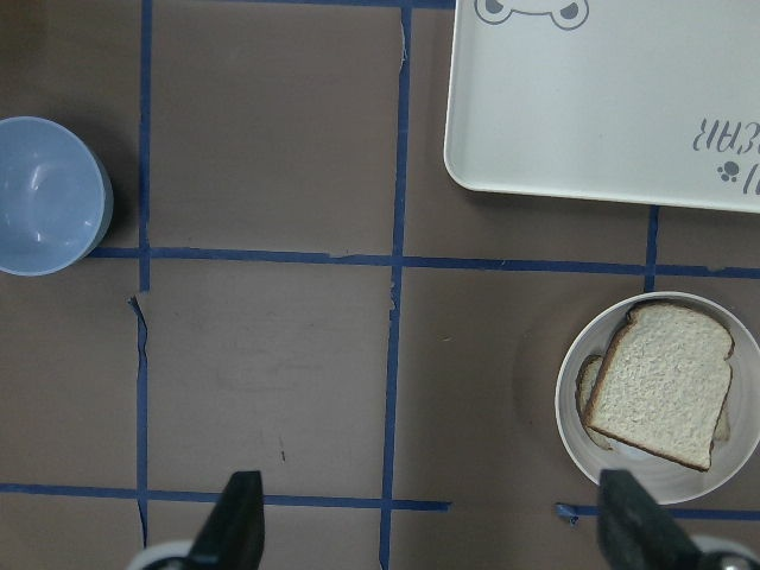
Question: Does the bread at pixel (663, 382) lie on the left-hand or right-hand side of the gripper?
Answer: Right.

Question: how far do the fingers have to go forward to get to the bread at pixel (663, 382)
Answer: Around 12.9 in.

